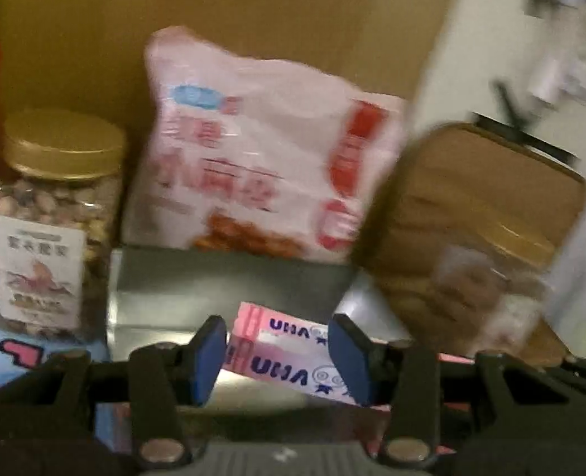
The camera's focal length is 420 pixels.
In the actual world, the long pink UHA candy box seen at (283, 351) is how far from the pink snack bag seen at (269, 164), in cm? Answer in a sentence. The long pink UHA candy box seen at (283, 351) and the pink snack bag seen at (269, 164) are 19.0 cm apart.
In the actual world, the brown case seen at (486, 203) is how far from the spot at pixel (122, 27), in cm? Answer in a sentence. The brown case seen at (486, 203) and the spot at pixel (122, 27) are 41.3 cm apart.
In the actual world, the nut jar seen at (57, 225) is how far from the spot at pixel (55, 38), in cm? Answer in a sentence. The nut jar seen at (57, 225) and the spot at pixel (55, 38) are 15.9 cm apart.
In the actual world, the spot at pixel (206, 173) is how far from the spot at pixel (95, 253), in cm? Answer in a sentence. The spot at pixel (206, 173) and the spot at pixel (95, 253) are 9.7 cm apart.
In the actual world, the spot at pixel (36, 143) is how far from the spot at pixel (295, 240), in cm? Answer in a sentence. The spot at pixel (36, 143) and the spot at pixel (295, 240) are 19.9 cm apart.
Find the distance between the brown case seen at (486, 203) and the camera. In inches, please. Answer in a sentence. Relative to the camera, the brown case seen at (486, 203) sits at a depth of 17.4 in.
